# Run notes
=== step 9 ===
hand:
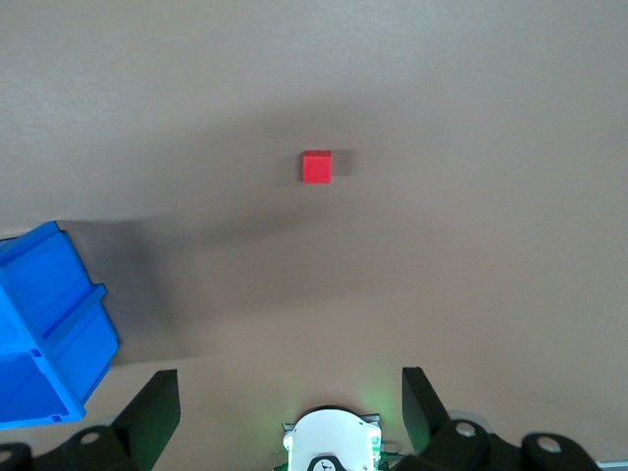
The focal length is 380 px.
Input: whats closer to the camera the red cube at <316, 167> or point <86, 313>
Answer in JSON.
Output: {"answer": "red cube at <316, 167>"}
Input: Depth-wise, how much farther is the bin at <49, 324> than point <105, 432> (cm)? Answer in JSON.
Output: {"answer_cm": 39.6}
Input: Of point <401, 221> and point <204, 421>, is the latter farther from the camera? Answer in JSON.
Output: {"answer": true}
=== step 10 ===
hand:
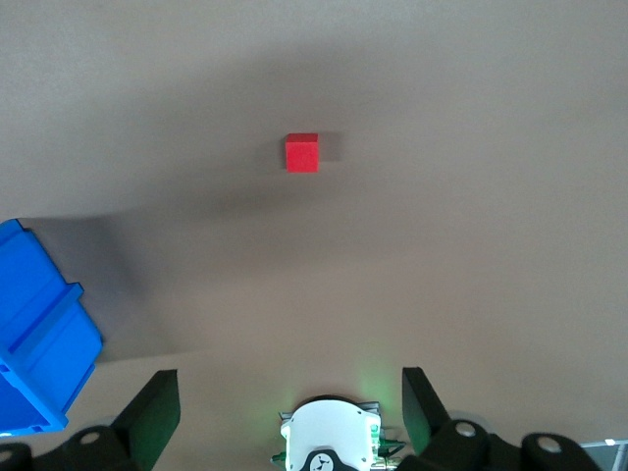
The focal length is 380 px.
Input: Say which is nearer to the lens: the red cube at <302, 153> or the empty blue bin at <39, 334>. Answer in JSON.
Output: {"answer": "red cube"}
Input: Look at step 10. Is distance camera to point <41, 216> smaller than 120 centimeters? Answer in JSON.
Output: {"answer": true}
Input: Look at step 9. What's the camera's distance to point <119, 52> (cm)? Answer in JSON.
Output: {"answer_cm": 46.2}
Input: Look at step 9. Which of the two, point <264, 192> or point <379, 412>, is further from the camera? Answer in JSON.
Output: {"answer": "point <379, 412>"}
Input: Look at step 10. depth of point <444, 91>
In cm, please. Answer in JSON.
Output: {"answer_cm": 41.2}
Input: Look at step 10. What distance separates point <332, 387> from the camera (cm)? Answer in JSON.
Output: {"answer_cm": 66.9}
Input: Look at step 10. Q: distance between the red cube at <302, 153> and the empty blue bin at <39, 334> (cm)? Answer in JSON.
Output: {"answer_cm": 41.1}
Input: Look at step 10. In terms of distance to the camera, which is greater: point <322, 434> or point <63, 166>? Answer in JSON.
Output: {"answer": "point <322, 434>"}
